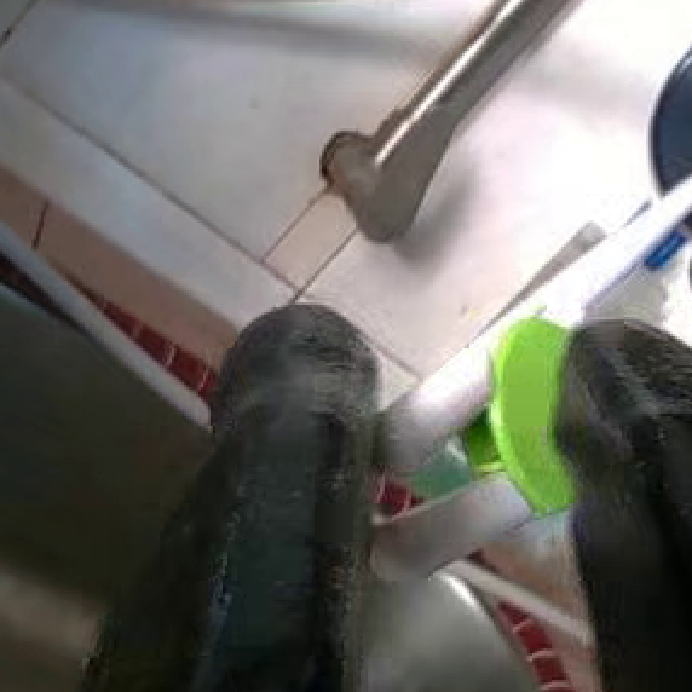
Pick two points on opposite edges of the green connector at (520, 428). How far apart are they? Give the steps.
Real size ≈ 2.1 cm
Edges: (519, 320), (521, 494)
Apparent size = √((521 − 519)² + (494 − 320)²) = 174 px
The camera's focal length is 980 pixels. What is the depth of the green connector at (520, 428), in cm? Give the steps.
Distance from the camera = focal length × real size / apparent size = 980 × 2.1 / 174 = 11.8 cm
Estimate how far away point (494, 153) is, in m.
0.528
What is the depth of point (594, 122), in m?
0.537
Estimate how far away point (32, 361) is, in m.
0.409
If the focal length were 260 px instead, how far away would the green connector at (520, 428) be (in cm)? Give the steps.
Distance from the camera = focal length × real size / apparent size = 260 × 2.1 / 174 = 3.1 cm
